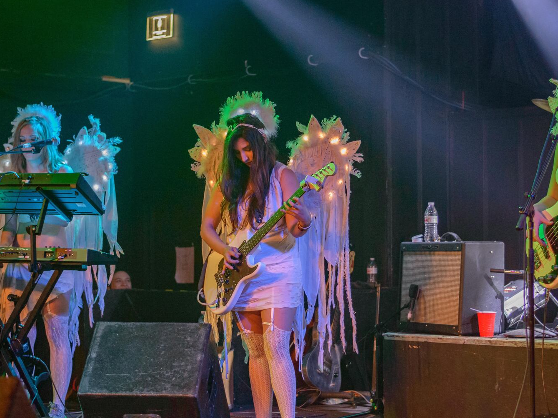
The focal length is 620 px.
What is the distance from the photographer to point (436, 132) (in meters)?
6.13

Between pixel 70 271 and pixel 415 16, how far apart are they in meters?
4.23

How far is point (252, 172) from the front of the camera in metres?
3.55

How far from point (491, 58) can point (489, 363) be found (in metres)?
3.41

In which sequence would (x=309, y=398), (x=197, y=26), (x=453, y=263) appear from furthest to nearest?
(x=197, y=26) > (x=309, y=398) > (x=453, y=263)

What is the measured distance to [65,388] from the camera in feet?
13.3

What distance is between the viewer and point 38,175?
11.0 feet

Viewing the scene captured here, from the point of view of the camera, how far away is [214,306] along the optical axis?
344cm

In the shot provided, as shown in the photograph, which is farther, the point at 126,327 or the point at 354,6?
the point at 354,6

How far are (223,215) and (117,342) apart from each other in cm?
94

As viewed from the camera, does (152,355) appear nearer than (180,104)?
Yes

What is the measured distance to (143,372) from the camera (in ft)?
10.6

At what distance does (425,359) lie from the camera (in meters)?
3.98

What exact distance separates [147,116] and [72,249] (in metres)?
4.46

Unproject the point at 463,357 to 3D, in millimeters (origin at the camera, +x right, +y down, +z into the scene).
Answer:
(1145, 926, 3821)

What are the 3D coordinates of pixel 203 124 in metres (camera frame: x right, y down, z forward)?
(-0.90, -1.00, 7.33)

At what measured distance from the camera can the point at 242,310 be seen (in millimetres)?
3415

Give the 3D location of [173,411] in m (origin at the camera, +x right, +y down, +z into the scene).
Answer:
(-0.54, 1.04, 3.15)

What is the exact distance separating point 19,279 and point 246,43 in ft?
13.3

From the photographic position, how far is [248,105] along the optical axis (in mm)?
4075

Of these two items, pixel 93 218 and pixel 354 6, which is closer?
pixel 93 218

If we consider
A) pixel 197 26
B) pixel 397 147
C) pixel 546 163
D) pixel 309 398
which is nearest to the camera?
pixel 546 163

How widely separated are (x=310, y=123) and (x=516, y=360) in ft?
6.93
